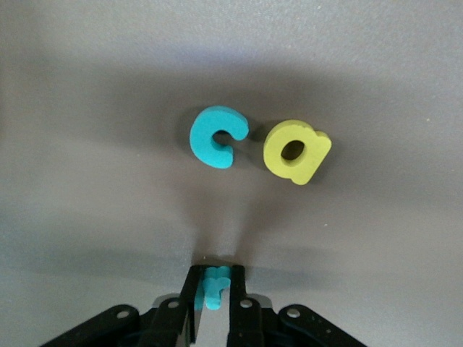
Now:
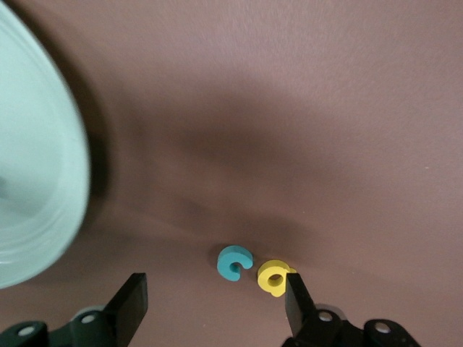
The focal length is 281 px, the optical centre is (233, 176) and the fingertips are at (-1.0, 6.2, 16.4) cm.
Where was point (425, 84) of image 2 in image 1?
out of view
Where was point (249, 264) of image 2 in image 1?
[243, 131]
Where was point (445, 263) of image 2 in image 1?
out of view
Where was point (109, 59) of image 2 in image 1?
out of view
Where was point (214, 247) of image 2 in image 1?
[183, 115]
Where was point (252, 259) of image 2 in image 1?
[246, 122]
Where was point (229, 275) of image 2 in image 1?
[214, 157]
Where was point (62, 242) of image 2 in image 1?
out of view
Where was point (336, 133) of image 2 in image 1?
out of view
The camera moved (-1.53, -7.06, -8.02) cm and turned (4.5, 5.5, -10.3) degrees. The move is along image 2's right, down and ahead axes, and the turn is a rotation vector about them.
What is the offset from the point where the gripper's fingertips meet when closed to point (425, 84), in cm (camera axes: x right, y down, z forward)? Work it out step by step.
Match in image 1: out of view, so can't triangulate
Estimated depth ~ 15.6 cm
Right of the camera ~ 10.8 cm
Down from the camera ~ -5.2 cm
Offset = (right, down, depth) - fingertips = (10.8, -5.2, 15.6) - (-1.0, 6.2, 16.4) = (11.8, -11.4, -0.8) cm
Between the fingers? no
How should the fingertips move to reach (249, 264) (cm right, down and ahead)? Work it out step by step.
Match in image 1: (243, 131)
Lens distortion: small
Corrected for the turn = (243, 131) rotated by (-4.5, -5.5, 10.3) degrees = (222, 153)
Disparity in y = 153 - 264 = -111 px
Pixels from centre = 153 - 176 = -23 px
Depth = (focal length * move down - pixels from centre * move ahead) / disparity = (281 * (-7.06) - (-23) * (-8.02)) / (-111) = (-1983.86 - 184.46) / (-111) = -2168.32 / (-111) = 19.5 cm
Right of the camera = (x - centre x) * depth / focal length = (249 - 233) * 19.5 / 281 = 1.1 cm
Down from the camera = (y - centre y) * depth / focal length = (264 - 176) * 19.5 / 281 = 6.1 cm
Offset = (right, down, depth) - fingertips = (1.1, 6.1, 19.5) - (-1.0, 6.2, 16.4) = (2.1, -0.1, 3.1) cm
Between the fingers? no
